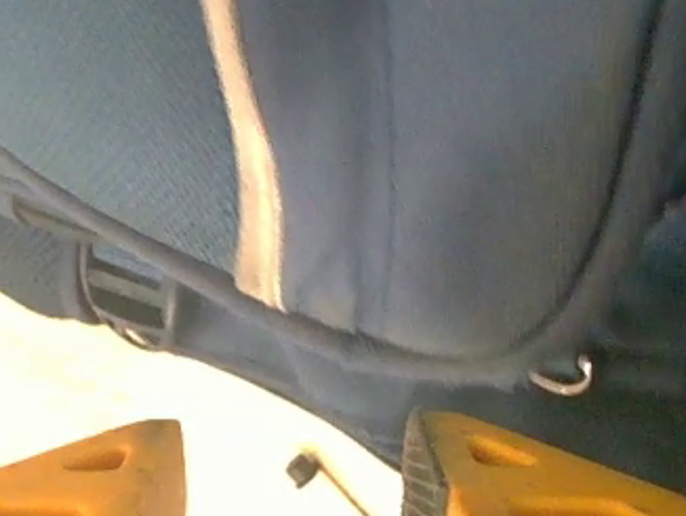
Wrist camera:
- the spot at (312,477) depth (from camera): 0.300 metres
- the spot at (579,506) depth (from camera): 0.077 metres
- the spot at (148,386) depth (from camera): 0.343 metres
